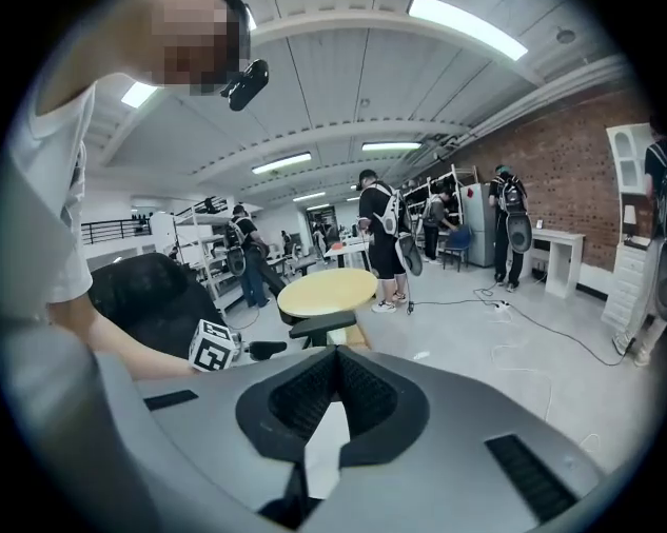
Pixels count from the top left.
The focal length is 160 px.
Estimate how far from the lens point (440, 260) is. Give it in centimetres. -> 318.1 cm
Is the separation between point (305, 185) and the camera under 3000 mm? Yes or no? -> no
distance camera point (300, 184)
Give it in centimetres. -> 475.0 cm
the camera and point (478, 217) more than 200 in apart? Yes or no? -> no
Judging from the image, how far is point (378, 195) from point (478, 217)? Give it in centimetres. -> 224.6 cm
